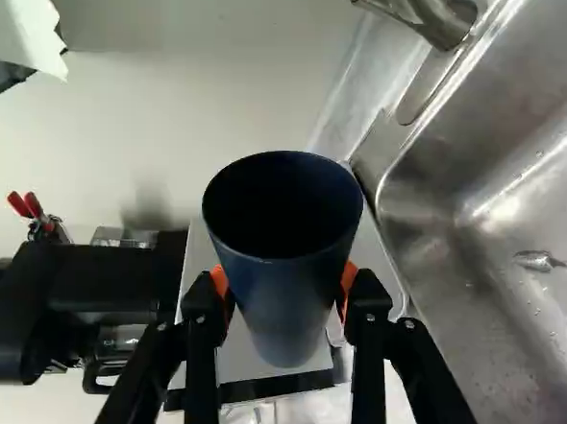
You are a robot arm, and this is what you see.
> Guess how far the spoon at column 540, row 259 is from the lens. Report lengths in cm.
Depth: 34cm.
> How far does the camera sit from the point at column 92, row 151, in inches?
The point at column 92, row 151 sits about 19in away.
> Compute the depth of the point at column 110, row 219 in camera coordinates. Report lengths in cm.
Roughly 63cm from the viewpoint.
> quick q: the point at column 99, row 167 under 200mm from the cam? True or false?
False.
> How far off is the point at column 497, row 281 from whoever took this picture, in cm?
38cm from the camera.
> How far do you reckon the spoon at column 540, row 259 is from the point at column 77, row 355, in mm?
About 880mm, straight-line.
